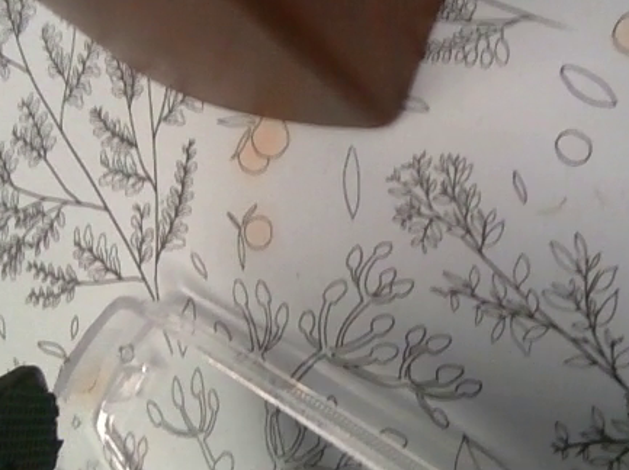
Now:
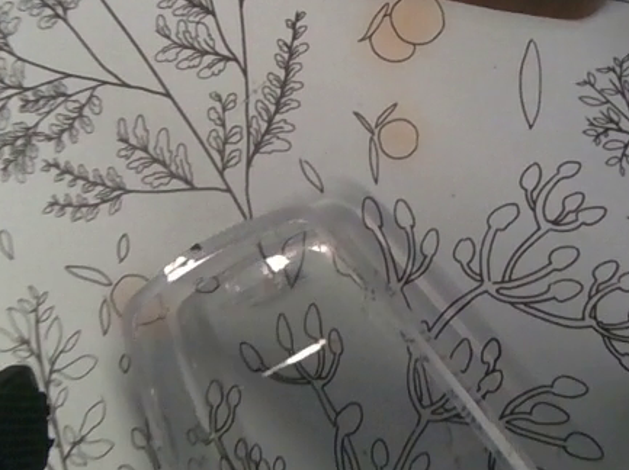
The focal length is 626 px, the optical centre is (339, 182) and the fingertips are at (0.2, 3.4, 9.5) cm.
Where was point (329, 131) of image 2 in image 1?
[210, 229]
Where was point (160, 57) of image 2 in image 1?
[102, 180]
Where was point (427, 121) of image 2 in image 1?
[278, 217]
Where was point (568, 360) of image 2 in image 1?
[390, 415]
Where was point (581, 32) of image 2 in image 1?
[387, 137]
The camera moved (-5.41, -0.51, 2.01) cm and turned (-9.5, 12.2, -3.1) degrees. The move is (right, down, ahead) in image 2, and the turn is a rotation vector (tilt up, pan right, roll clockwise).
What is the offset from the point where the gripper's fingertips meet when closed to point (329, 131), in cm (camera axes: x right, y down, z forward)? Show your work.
Same point in image 1: (210, 229)
Lens distortion: small
Without the rotation = (210, 229) rotated by (9.5, -12.2, 3.1) degrees = (62, 113)
Parallax in x = 62 - 329 = -267 px
Pixels from centre = 62 - 339 = -277 px
Depth = (focal length * move right - pixels from centre * move ahead) / parallax = (626 * (-5.41) - (-277) * 2.01) / (-267) = (-3386.66 - (-556.77)) / (-267) = -2829.89 / (-267) = 10.6 cm
Right of the camera = (x - centre x) * depth / focal length = (329 - 339) * 10.6 / 626 = -0.2 cm
Down from the camera = (y - centre y) * depth / focal length = (131 - 182) * 10.6 / 626 = -0.9 cm
Offset = (right, down, depth) - fingertips = (-0.2, -0.9, 10.6) - (0.2, 3.4, 9.5) = (-0.4, -4.3, 1.1) cm
Would closing now pinch that exact spot? no
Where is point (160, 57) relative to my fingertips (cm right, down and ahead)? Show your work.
Same point in image 1: (102, 180)
Lens distortion: small
Without the rotation = (102, 180) rotated by (9.5, -12.2, 3.1) degrees = (-69, 50)
Parallax in x = -69 - 160 = -229 px
Pixels from centre = -69 - 339 = -408 px
Depth = (focal length * move right - pixels from centre * move ahead) / parallax = (626 * (-5.41) - (-408) * 2.01) / (-229) = (-3386.66 - (-820.08)) / (-229) = -2566.58 / (-229) = 11.2 cm
Right of the camera = (x - centre x) * depth / focal length = (160 - 339) * 11.2 / 626 = -3.2 cm
Down from the camera = (y - centre y) * depth / focal length = (57 - 182) * 11.2 / 626 = -2.2 cm
Offset = (right, down, depth) - fingertips = (-3.2, -2.2, 11.2) - (0.2, 3.4, 9.5) = (-3.4, -5.6, 1.7) cm
Would closing now pinch that exact spot? no
